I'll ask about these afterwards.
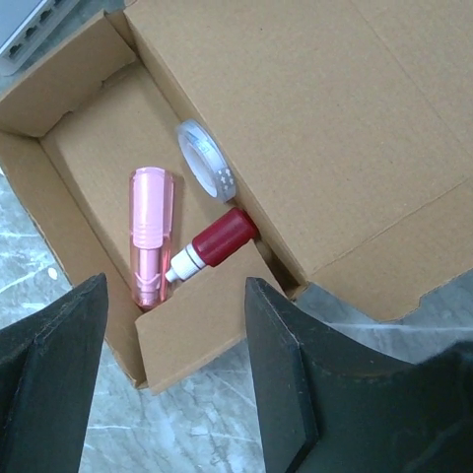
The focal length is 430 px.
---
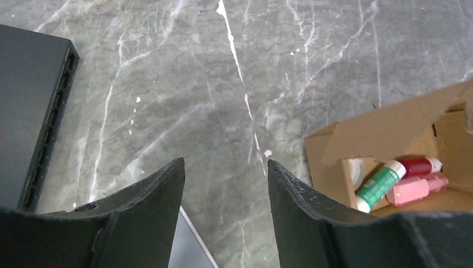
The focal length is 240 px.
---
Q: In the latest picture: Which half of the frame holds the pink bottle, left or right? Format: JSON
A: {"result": "right"}
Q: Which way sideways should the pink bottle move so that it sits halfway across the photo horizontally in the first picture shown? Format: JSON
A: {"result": "right"}
